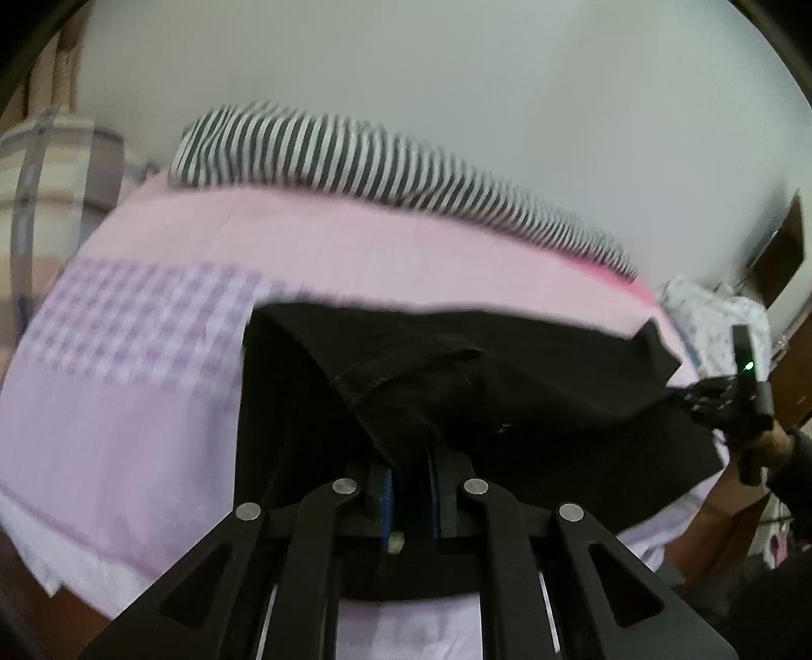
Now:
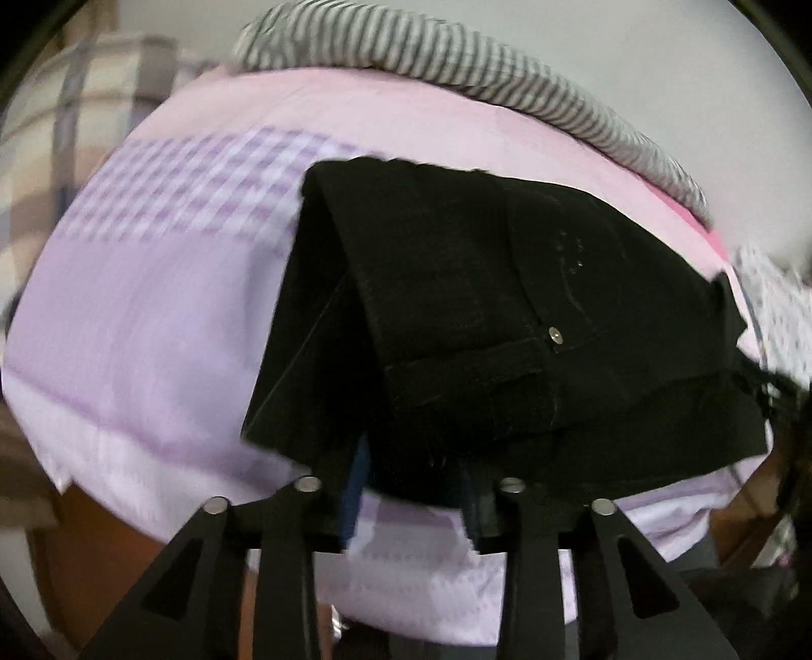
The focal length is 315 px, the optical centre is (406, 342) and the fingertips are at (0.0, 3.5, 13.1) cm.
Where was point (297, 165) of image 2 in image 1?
[236, 312]
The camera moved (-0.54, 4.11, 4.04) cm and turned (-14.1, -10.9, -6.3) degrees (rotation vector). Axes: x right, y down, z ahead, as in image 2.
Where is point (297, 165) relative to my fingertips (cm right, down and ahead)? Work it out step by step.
Match in image 1: (236, 312)
Lens distortion: too large to triangulate
Depth by eye ~ 21.8 cm
Right of the camera ~ -8.9 cm
Down from the camera ~ -14.6 cm
From the fingertips = (right, down, depth) - fingertips = (-8.9, -14.6, 21.8) - (0.0, 3.5, 13.1) = (-8.9, -18.1, 8.7) cm
Would closing now pinch that exact spot? no
